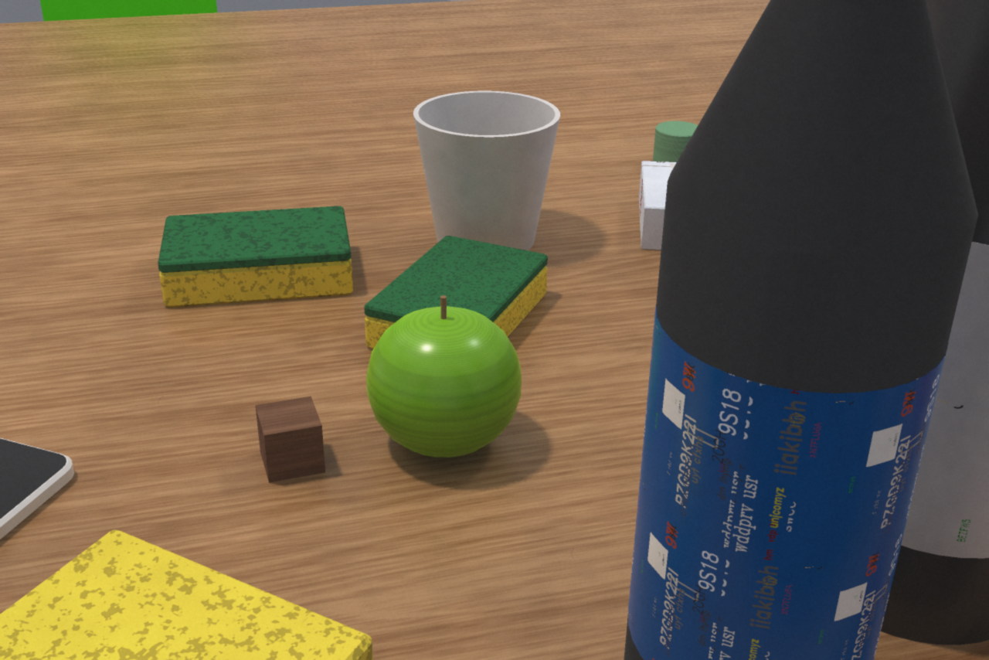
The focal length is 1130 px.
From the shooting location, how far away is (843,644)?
315mm

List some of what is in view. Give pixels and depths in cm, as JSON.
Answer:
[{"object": "cup", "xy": [487, 168], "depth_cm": 64.6}, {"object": "sponge", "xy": [464, 284], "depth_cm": 59.9}]

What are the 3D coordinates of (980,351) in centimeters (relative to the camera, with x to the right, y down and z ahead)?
(15.0, 0.7, 35.1)

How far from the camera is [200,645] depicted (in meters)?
0.346

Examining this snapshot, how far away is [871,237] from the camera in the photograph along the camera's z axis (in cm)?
25.3

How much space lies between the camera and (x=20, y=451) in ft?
1.608

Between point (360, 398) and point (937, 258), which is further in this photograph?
point (360, 398)

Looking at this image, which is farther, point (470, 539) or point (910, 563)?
point (470, 539)

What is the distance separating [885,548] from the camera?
305mm

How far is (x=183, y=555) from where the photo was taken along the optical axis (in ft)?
1.458

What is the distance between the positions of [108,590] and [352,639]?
8.4 centimetres

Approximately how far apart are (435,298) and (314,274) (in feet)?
0.279

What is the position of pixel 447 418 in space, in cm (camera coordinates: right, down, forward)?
(-1.9, 3.7, 47.0)

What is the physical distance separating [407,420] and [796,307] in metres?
0.241

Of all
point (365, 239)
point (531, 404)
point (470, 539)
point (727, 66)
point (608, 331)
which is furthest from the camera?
point (727, 66)

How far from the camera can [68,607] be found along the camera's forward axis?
1.180 feet

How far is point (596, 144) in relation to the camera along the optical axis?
869 millimetres

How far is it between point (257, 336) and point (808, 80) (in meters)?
0.401
